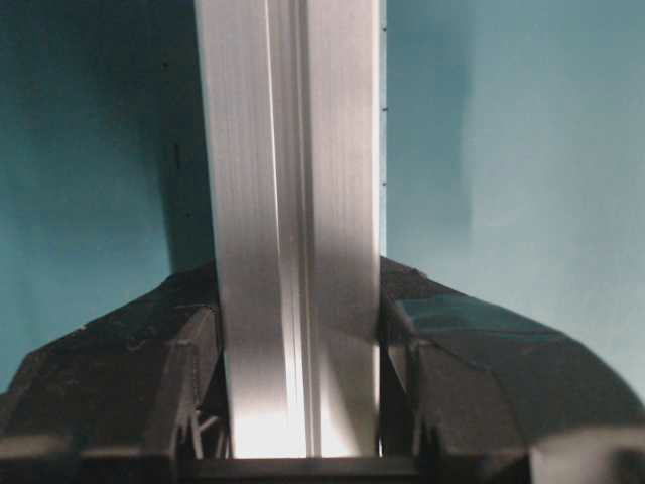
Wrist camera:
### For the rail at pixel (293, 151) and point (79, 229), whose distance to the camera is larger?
point (79, 229)

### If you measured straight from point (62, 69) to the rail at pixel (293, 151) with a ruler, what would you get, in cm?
7.4 cm

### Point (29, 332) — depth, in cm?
17.8 cm

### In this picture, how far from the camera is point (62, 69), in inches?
6.1 in

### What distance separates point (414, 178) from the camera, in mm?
165 mm

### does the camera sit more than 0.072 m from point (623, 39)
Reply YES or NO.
YES

